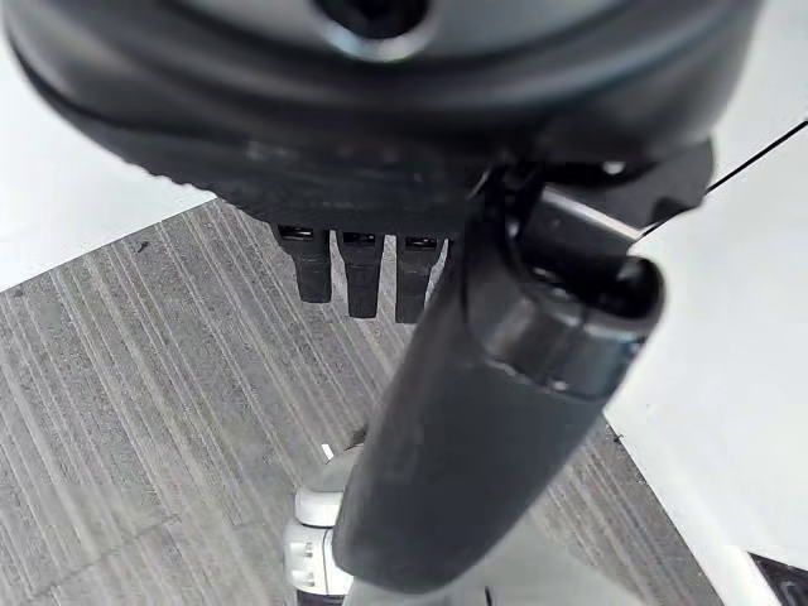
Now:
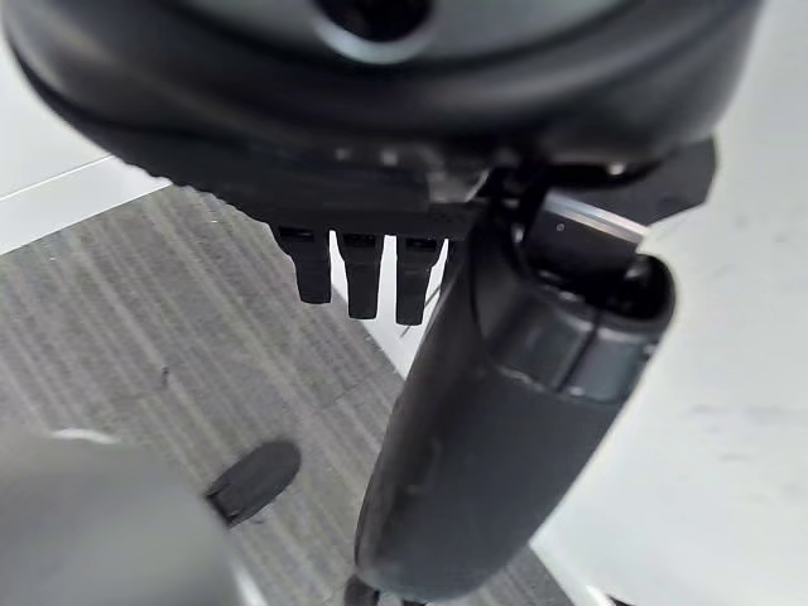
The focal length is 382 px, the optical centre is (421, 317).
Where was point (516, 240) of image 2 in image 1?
on the gripper
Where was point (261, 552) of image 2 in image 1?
hidden
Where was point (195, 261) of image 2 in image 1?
hidden
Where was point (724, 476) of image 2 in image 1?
out of view
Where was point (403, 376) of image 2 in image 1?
hidden
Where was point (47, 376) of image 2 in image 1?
[263, 297]
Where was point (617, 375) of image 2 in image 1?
on the gripper
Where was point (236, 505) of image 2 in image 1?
hidden
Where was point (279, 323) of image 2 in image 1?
hidden
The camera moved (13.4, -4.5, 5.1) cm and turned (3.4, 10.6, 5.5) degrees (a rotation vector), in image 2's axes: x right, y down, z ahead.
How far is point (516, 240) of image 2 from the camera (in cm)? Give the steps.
In image 1: it moves with the camera, so can't triangulate
Depth ≈ 5.6 cm
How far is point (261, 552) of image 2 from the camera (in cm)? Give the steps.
In image 1: hidden, so can't triangulate
Depth ≈ 51.8 cm
